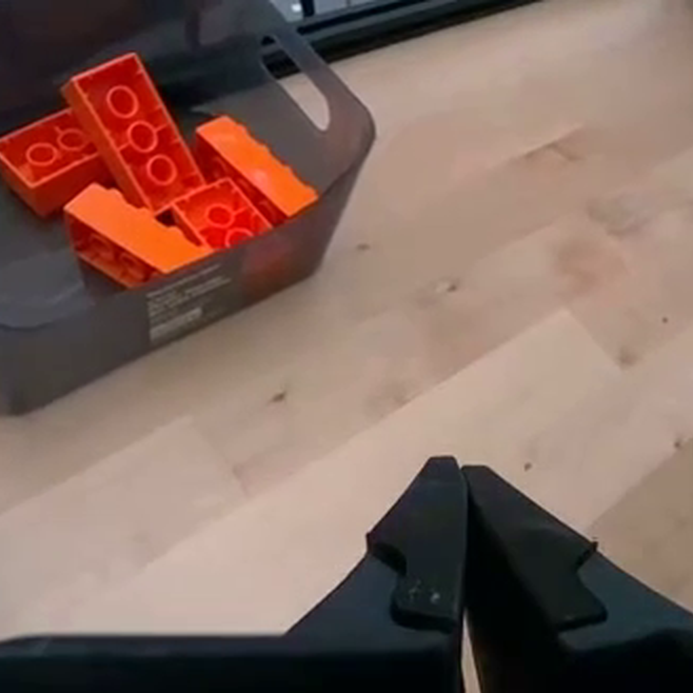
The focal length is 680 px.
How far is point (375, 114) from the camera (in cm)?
40.9
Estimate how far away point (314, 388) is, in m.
0.32
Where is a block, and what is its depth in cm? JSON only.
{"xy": [110, 93], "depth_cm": 29.8}
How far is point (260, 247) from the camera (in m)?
0.29
